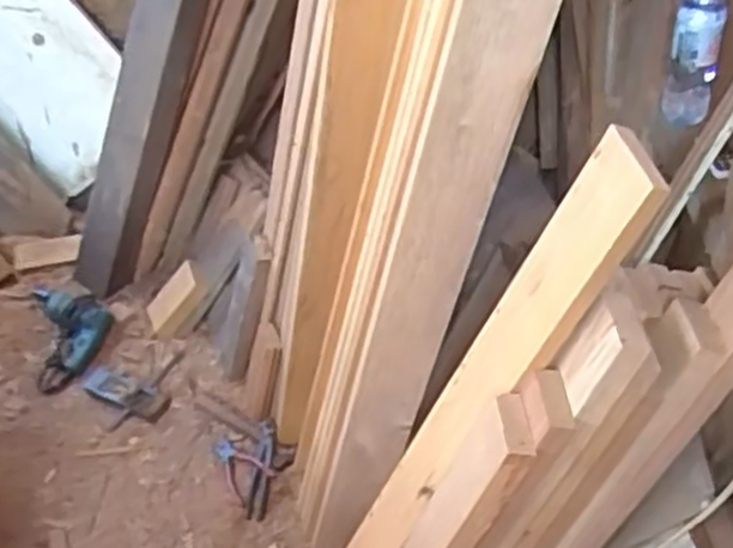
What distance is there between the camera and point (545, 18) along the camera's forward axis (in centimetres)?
93.9

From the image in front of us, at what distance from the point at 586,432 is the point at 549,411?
60 millimetres

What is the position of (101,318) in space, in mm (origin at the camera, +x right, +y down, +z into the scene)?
(-584, 111, 1967)

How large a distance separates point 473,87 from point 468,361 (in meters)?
0.35

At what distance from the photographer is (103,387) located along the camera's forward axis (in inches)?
73.83

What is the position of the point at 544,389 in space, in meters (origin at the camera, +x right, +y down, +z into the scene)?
(0.213, 0.138, 0.960)

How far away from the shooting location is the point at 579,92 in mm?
1568

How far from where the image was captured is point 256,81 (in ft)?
7.21

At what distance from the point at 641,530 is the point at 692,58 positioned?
717mm

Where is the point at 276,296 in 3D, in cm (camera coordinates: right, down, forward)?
(-17.4, 5.0, 170.8)

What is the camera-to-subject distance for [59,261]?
2.16 meters

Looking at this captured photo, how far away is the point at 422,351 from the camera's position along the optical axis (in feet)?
4.07

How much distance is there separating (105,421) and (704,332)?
1336 millimetres

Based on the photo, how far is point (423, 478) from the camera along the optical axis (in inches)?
45.43

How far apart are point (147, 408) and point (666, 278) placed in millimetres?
1197

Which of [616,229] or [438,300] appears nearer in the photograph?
[616,229]

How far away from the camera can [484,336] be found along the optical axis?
1.05 m

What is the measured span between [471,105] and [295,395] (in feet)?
2.95

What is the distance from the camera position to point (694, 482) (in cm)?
102.5
